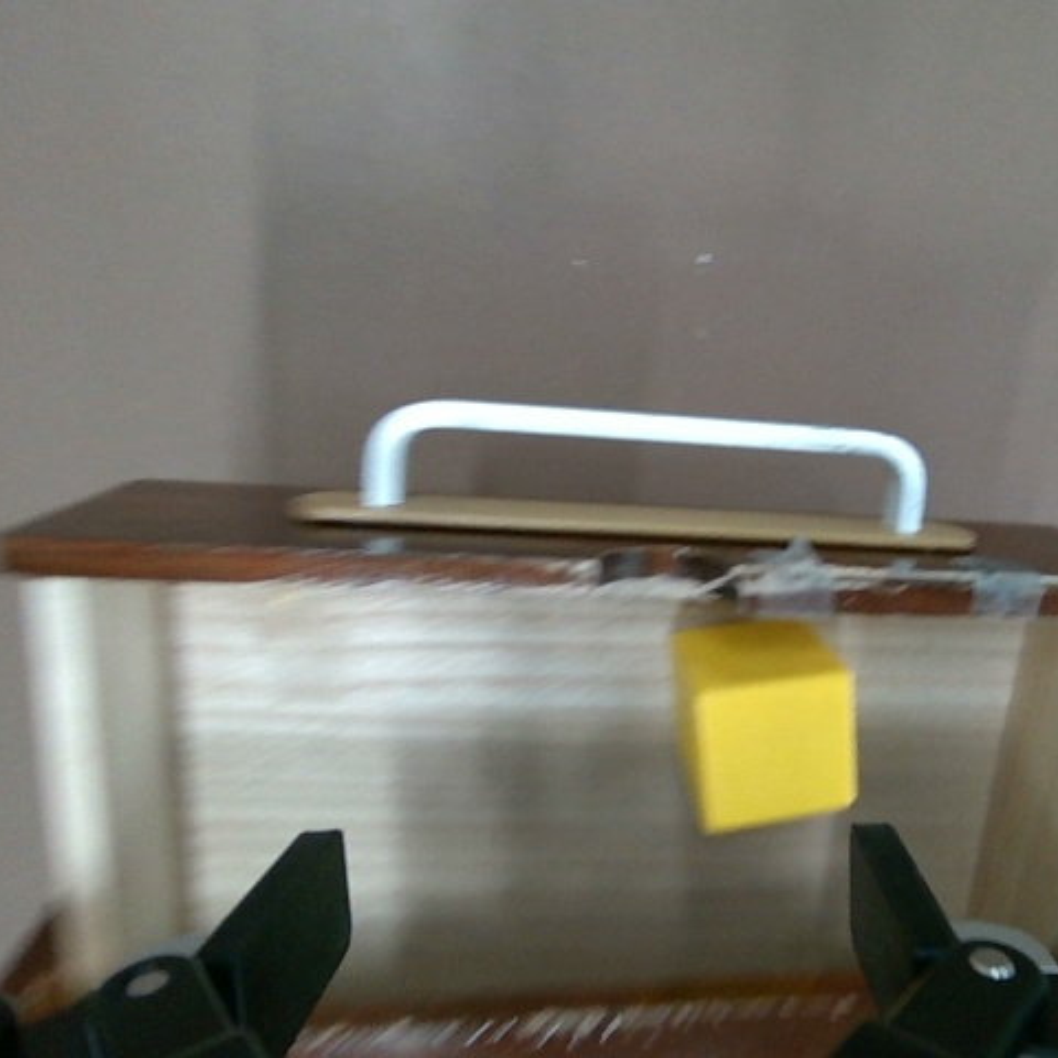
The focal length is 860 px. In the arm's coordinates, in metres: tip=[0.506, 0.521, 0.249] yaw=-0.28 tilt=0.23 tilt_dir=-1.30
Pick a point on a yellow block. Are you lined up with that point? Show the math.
Yellow block: pixel (763, 684)
Where the gripper would land: (574, 603)
Offset right in the picture ≈ 0.049 m
Offset up in the picture ≈ -0.006 m
Picture right, in the arm's axes = (cos(yaw), sin(yaw)) = (cos(-0.28), sin(-0.28)) = (0.961, -0.276)
Picture up, in the arm's axes = (-sin(yaw), cos(yaw)) = (0.276, 0.961)
Move = offset right × picture right + offset up × picture up = 0.049 × (0.961, -0.276) + (-0.006) × (0.276, 0.961) = (0.045, -0.019) m
New position = tip + move = (0.506, 0.521) + (0.045, -0.019) = (0.551, 0.502) m
Distance to move = √(0.045² + (-0.019)²) = 0.049 m
Lined up (within 0.02 m)? 0.049 ≥ 0.02, so no
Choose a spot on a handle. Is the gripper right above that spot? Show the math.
Handle: pixel (384, 450)
Where the gripper would land: (574, 603)
Offset right in the picture ≈ -0.050 m
Offset up in the picture ≈ 0.057 m
Picture right, in the arm's axes = (cos(yaw), sin(yaw)) = (cos(-0.28), sin(-0.28)) = (0.961, -0.276)
Picture up, in the arm's axes = (-sin(yaw), cos(yaw)) = (0.276, 0.961)
Move = offset right × picture right + offset up × picture up = -0.050 × (0.961, -0.276) + 0.057 × (0.276, 0.961) = (-0.032, 0.069) m
New position = tip + move = (0.506, 0.521) + (-0.032, 0.069) = (0.474, 0.590) m
Distance to move = √((-0.032)² + 0.069²) = 0.076 m
Lined up (within 0.02 m)? 0.076 ≥ 0.02, so no
